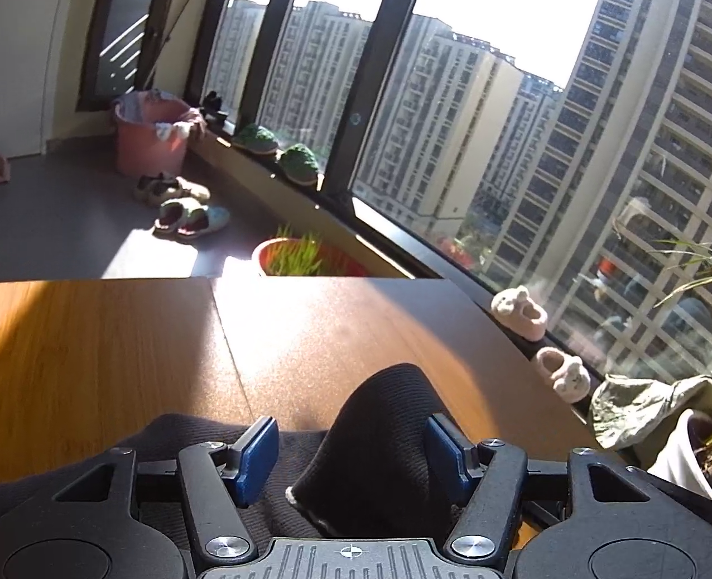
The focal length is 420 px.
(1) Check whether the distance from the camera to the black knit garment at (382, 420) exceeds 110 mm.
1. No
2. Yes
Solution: 2
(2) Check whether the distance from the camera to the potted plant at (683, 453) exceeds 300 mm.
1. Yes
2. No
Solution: 1
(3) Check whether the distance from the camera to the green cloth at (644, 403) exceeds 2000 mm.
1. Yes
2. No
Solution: 2
